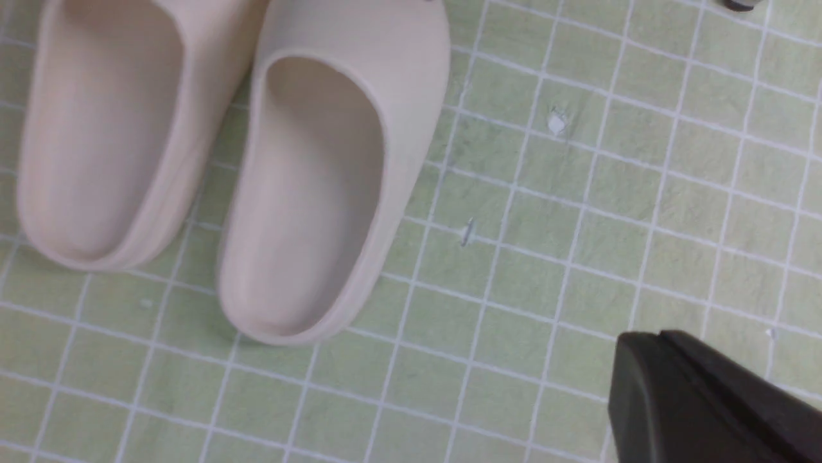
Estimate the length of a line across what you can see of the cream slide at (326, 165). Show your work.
True size ≈ 10.1 cm
Edges: (245, 151), (414, 182)
Size in the image = sqrt((414 - 245)^2 + (182 - 151)^2) = 172 px
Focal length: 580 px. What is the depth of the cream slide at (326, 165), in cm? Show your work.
Depth = focal length * true size / size in the image = 580 * 10.1 / 172 = 34.1 cm
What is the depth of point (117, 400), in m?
0.37
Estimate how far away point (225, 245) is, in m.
0.34
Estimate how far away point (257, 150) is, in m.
0.34
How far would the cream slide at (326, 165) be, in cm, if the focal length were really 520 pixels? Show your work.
Depth = focal length * true size / size in the image = 520 * 10.1 / 172 = 30.5 cm
